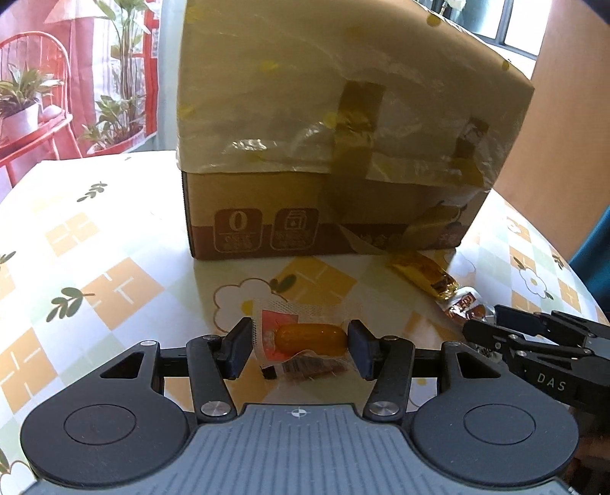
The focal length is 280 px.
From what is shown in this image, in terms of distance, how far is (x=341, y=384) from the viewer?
0.17 m

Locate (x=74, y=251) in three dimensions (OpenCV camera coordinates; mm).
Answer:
(-211, -5, 205)

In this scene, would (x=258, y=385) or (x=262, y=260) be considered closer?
(x=258, y=385)

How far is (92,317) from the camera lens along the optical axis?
0.17 metres

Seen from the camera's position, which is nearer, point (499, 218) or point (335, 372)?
point (335, 372)

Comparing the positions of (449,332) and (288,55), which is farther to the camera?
(449,332)

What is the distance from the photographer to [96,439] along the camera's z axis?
4.0cm

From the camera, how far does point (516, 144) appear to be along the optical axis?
46.6cm

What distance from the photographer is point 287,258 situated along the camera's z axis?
9.72 inches

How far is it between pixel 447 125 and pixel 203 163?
0.583 feet

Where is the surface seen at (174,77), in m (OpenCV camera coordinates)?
(-0.651, -0.926, 1.151)

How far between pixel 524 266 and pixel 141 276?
45.6 cm

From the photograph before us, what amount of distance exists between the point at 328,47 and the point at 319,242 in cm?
15.5

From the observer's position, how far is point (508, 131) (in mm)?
193

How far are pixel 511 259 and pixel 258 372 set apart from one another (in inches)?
13.99

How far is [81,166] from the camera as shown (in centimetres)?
31.6

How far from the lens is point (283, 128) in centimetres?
16.1
